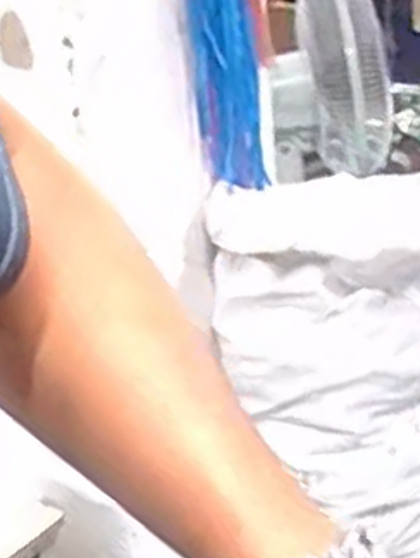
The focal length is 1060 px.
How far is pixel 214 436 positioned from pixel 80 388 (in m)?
0.05

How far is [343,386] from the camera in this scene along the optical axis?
1473 mm

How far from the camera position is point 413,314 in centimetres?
145.8

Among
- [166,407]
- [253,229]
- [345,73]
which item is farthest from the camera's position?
[345,73]

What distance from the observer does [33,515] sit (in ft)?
4.45

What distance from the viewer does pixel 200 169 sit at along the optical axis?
1.51 meters

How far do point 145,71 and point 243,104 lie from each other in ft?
0.47

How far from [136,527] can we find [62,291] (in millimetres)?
1196

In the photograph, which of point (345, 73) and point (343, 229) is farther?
point (345, 73)

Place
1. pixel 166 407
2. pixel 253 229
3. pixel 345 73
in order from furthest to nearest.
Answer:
pixel 345 73, pixel 253 229, pixel 166 407

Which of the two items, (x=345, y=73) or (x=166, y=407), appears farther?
(x=345, y=73)

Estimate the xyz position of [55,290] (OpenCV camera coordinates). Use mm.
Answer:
(-58, 4, 409)

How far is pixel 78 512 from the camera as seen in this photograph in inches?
60.56

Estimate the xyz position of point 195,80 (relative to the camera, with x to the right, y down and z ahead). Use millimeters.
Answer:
(-20, -278, 1478)

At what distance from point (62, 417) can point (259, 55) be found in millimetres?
1174

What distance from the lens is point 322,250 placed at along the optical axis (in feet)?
4.86

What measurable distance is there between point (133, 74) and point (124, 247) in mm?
1083

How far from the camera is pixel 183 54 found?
146.9 cm

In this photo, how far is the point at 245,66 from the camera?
148.1 cm

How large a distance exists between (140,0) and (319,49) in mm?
386

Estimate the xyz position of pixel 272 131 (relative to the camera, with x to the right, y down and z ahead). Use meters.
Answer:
(0.104, -0.244, 1.744)

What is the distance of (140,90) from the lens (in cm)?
150.2
